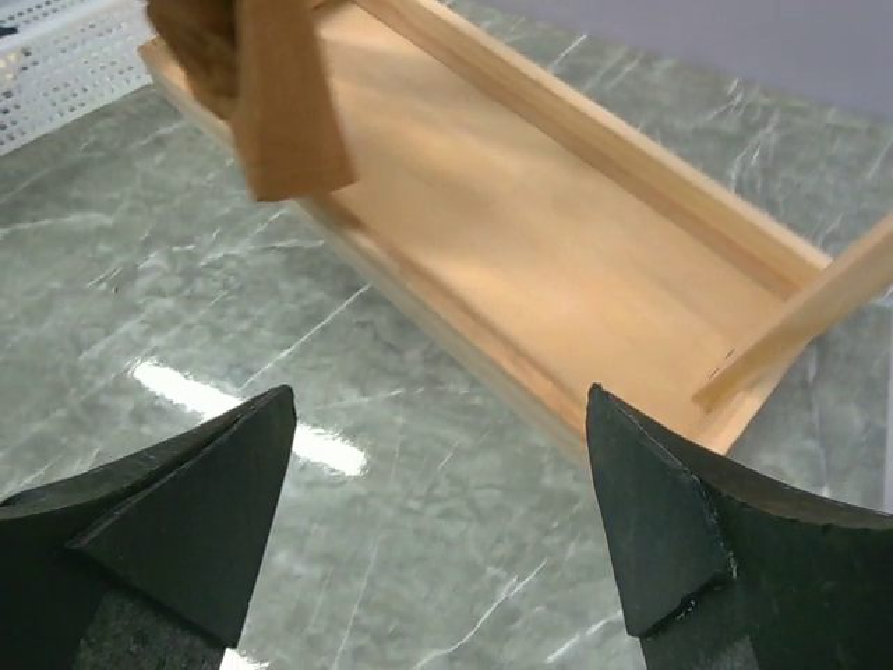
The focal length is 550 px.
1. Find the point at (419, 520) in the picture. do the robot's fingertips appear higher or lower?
Higher.
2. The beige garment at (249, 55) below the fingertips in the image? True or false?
False.
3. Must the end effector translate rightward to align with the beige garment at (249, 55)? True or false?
False.
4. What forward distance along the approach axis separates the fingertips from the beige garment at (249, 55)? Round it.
About 19 centimeters.
